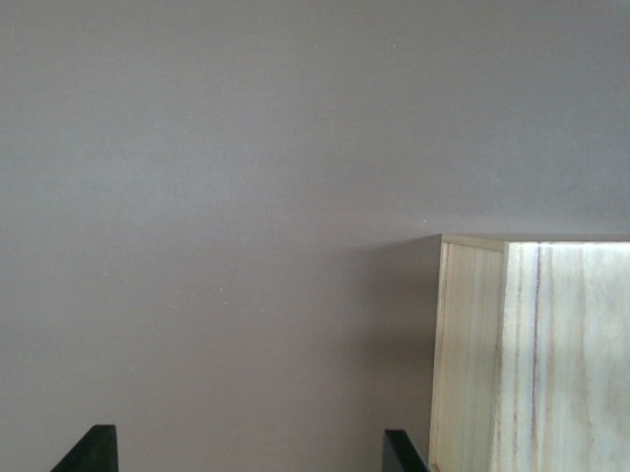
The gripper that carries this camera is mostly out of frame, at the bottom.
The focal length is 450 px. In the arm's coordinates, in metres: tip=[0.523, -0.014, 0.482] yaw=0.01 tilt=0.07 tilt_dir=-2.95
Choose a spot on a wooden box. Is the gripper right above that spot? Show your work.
Wooden box: at (540, 408)
Spot straight below the gripper: (294, 293)
Gap right in the image ≈ 0.245 m
Gap up in the image ≈ -0.088 m
Image right, in the arm's axes = (cos(yaw), sin(yaw)) = (cos(0.01), sin(0.01)) = (1.000, 0.010)
Image up, in the arm's axes = (-sin(yaw), cos(yaw)) = (-0.010, 1.000)
Move = gap right · image right + gap up · image up = 0.245 · (1.000, 0.010) + (-0.088) · (-0.010, 1.000) = (0.246, -0.086) m
Target = tip + move = (0.523, -0.014) + (0.246, -0.086) = (0.769, -0.100) m
Distance to move = √(0.246² + (-0.086)²) = 0.261 m
Lined up (within 0.02 m)? 0.261 ≥ 0.02, so no
